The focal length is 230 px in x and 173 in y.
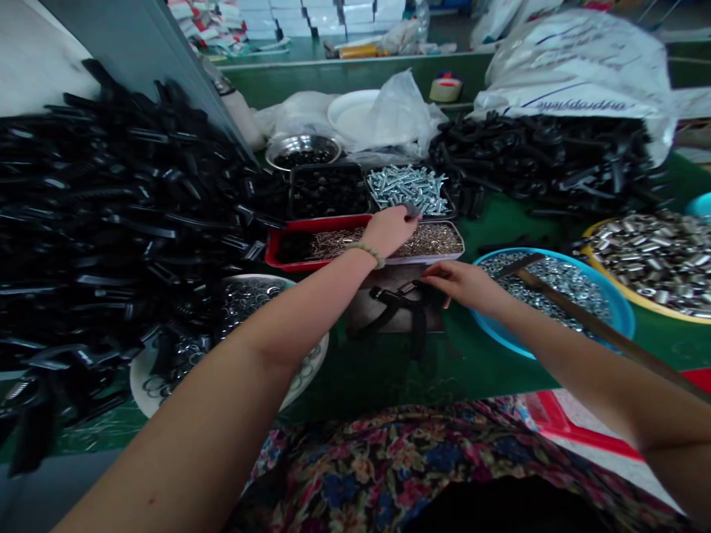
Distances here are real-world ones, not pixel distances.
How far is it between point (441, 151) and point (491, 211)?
23.4 centimetres

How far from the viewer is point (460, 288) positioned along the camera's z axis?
0.983 feet

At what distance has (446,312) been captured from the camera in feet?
1.22

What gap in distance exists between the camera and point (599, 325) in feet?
1.05

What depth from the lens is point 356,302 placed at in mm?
378

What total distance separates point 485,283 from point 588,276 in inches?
10.03

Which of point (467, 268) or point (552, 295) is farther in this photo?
point (552, 295)

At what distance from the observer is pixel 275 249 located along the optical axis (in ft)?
1.35

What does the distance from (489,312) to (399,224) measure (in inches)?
7.71

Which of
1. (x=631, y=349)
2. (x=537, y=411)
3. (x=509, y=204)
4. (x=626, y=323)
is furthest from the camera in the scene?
(x=537, y=411)

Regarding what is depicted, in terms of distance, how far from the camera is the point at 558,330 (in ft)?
0.84

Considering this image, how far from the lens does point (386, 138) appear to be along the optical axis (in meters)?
0.52

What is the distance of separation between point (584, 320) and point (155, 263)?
647 mm

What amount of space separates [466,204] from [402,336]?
1.285 ft

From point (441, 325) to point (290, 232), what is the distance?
33.2cm

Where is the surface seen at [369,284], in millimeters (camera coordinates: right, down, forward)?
(25, 43, 405)

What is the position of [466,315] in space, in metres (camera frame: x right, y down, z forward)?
(0.182, 0.105, 0.367)

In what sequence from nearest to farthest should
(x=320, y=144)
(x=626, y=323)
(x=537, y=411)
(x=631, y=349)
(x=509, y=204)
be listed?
(x=631, y=349), (x=626, y=323), (x=509, y=204), (x=320, y=144), (x=537, y=411)

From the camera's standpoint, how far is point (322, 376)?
33.7cm

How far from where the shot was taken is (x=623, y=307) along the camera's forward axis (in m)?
0.35

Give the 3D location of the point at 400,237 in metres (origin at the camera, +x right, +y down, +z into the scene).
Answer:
(0.065, -0.055, 0.318)

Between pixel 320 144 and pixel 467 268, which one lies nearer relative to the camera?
pixel 467 268

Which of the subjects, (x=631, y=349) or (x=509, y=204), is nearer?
(x=631, y=349)
